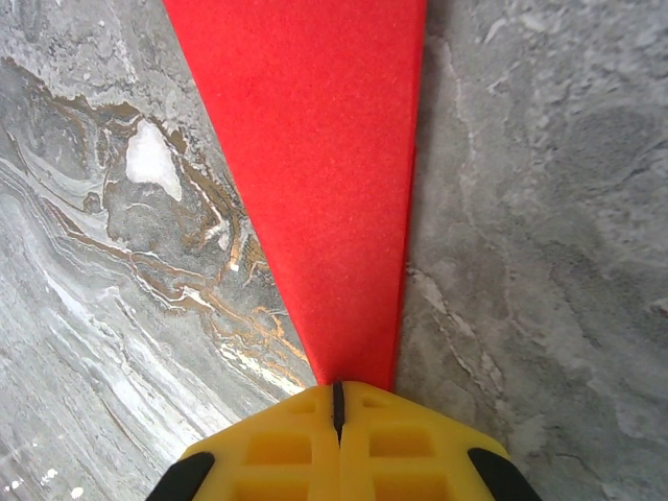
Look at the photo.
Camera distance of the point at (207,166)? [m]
Roughly 0.10 m.

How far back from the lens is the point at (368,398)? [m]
Roughly 0.08 m.

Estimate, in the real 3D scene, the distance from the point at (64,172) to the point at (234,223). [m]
Roughly 0.07 m.

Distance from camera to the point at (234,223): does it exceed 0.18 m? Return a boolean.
False

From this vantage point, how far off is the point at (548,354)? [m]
Roughly 0.07 m.

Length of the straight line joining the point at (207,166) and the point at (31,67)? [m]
Roughly 0.07 m.

